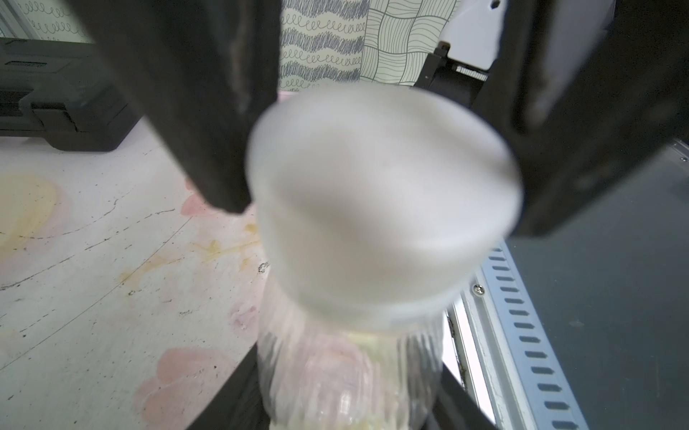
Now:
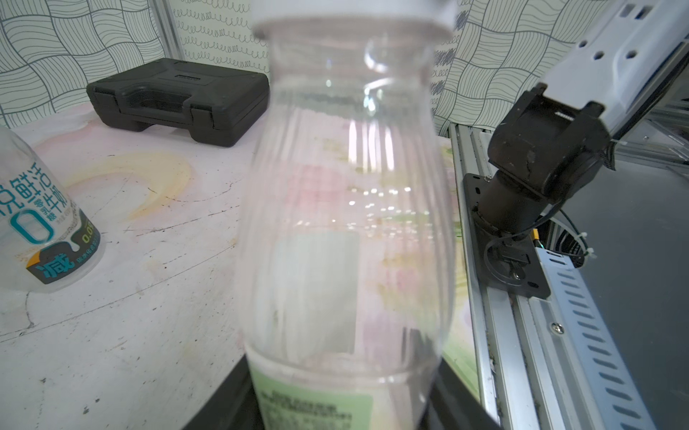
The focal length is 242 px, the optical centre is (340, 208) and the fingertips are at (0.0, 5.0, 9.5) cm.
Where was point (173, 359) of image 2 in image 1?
out of view
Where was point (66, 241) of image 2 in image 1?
out of view
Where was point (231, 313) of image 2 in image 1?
[125, 371]
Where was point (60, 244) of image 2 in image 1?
out of view
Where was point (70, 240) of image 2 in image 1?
out of view
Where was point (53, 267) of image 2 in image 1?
out of view
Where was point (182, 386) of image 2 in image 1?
out of view
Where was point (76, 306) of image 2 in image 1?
out of view
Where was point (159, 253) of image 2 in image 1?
[14, 318]
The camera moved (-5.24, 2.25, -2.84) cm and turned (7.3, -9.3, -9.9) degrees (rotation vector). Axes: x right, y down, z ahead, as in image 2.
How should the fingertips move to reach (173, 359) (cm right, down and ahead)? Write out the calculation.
Match in image 1: out of view, so can't triangulate
Depth by eye ≈ 19.1 cm
Right of the camera ≈ -13.2 cm
Down from the camera ≈ 11.2 cm
Offset = (right, down, depth) − fingertips = (-13.2, 11.2, 19.1) − (0.0, 5.0, 9.5) = (-13.2, 6.2, 9.6) cm
Would closing now pinch that exact spot? no
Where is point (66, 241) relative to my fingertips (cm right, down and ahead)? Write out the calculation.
Match in image 1: out of view, so can't triangulate
Depth by eye ≈ 20.8 cm
Right of the camera = (x − centre x) × depth / focal length = (66 − 340) × 20.8 / 242 = -23.6 cm
Down from the camera = (y − centre y) × depth / focal length = (241 − 208) × 20.8 / 242 = 2.8 cm
Offset = (right, down, depth) − fingertips = (-23.6, 2.8, 20.8) − (0.0, 5.0, 9.5) = (-23.6, -2.2, 11.3) cm
Would closing now pinch that exact spot? no
